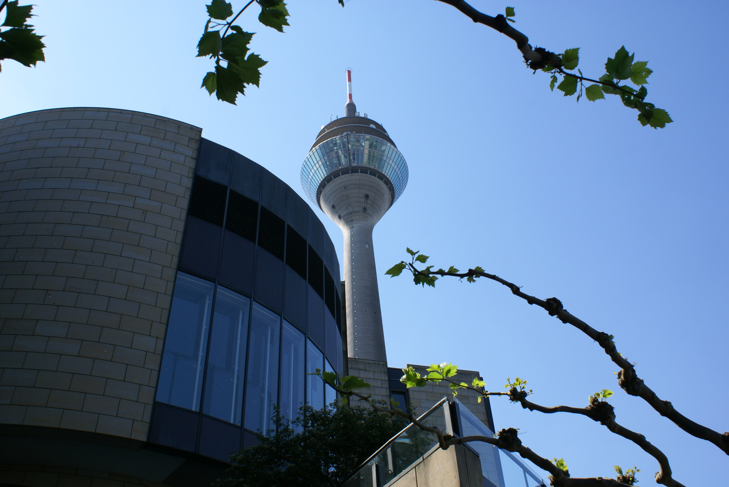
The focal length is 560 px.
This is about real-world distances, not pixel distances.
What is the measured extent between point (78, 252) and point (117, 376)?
356 cm

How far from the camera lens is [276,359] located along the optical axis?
16.1 m

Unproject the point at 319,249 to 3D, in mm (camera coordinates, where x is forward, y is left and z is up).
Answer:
(21547, 1758, -219)

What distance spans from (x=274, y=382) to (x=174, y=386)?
3.23m

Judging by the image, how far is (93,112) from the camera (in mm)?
17094

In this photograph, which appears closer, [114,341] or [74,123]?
[114,341]

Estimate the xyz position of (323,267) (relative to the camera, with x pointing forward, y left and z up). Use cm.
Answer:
(2156, 160, -92)

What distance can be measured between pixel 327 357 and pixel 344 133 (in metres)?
53.2

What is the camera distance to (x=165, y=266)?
14680 millimetres

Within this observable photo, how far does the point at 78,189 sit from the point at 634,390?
14.8 m

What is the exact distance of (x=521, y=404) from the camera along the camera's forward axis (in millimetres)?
5688

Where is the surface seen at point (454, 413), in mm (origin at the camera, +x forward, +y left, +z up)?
(8227, -1339, -2514)

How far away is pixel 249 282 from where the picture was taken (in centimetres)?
1653

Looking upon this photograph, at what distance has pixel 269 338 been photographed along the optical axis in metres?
16.2

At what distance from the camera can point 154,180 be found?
1603 centimetres

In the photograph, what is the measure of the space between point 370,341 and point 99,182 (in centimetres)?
3868

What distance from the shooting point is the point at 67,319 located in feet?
41.6

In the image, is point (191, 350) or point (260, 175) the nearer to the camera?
point (191, 350)

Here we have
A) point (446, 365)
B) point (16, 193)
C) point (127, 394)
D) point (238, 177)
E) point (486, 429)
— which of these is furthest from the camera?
point (238, 177)

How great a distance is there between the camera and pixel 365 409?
44.1ft

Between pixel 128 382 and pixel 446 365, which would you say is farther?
pixel 128 382

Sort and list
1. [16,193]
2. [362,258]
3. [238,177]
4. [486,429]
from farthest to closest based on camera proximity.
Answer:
[362,258] → [238,177] → [16,193] → [486,429]

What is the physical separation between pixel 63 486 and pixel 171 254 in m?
5.94
